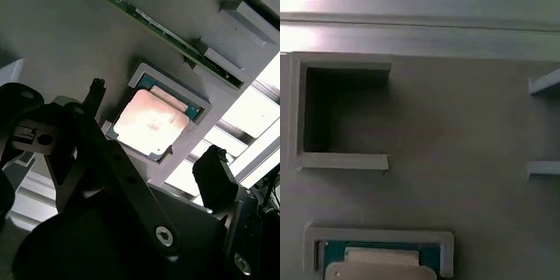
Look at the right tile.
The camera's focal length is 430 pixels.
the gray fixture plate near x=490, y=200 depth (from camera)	7.3 inches.
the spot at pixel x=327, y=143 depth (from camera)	6.9 inches.
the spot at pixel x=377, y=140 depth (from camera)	7.0 inches.
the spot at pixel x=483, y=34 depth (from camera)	7.6 inches.
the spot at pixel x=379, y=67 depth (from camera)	5.8 inches.
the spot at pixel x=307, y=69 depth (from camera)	5.5 inches.
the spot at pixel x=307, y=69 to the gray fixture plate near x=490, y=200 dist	3.6 inches.
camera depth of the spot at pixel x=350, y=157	5.5 inches.
